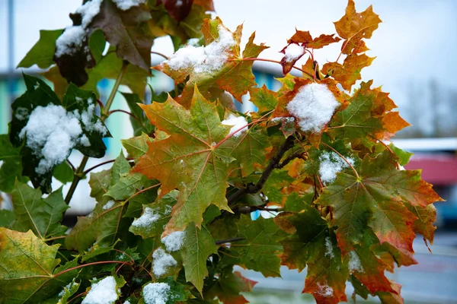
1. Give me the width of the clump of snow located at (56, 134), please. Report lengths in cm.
6.3cm
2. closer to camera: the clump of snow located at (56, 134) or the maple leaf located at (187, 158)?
The maple leaf
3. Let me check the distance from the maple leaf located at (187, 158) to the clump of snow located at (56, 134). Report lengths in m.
0.232m
